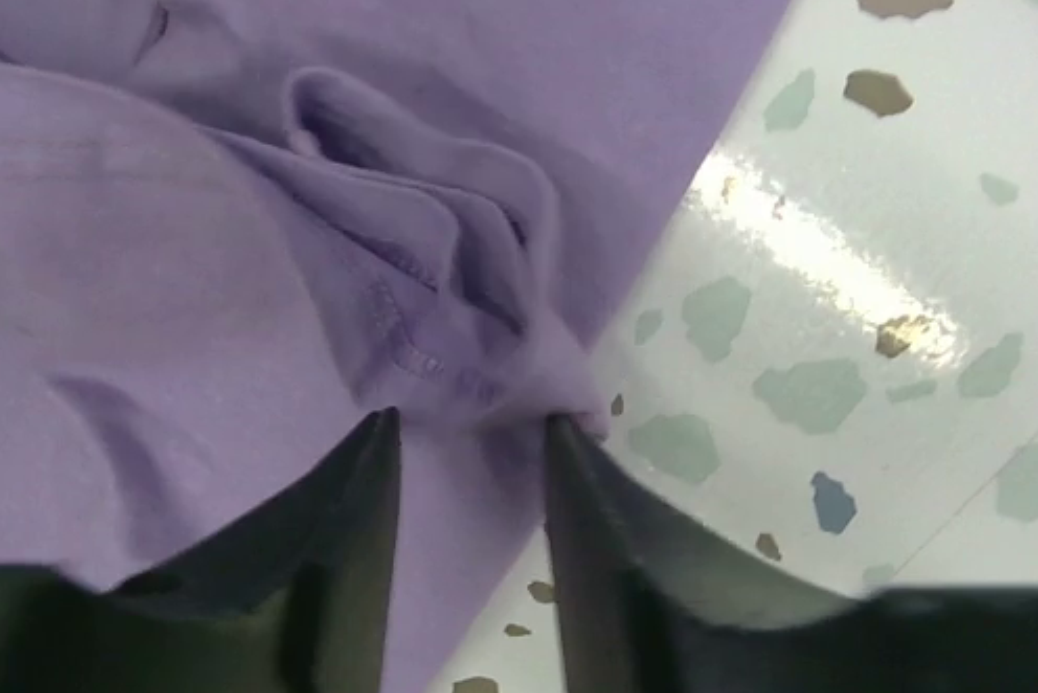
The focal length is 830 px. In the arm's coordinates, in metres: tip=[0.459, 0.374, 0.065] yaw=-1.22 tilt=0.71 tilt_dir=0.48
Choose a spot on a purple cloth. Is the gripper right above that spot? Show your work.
Purple cloth: pixel (350, 135)
Spot straight below the gripper: (486, 386)
Gap right in the image ≈ -0.029 m
Gap up in the image ≈ 0.053 m
Image right, in the arm's axes = (cos(yaw), sin(yaw)) = (cos(-1.22), sin(-1.22)) = (0.344, -0.939)
Image up, in the arm's axes = (-sin(yaw), cos(yaw)) = (0.939, 0.344)
Move = gap right × image right + gap up × image up = -0.029 × (0.344, -0.939) + 0.053 × (0.939, 0.344) = (0.040, 0.045) m
New position = tip + move = (0.459, 0.374) + (0.040, 0.045) = (0.499, 0.419) m
Distance to move = √(0.040² + 0.045²) = 0.060 m
Lined up (within 0.02 m)? 0.060 ≥ 0.02, so no
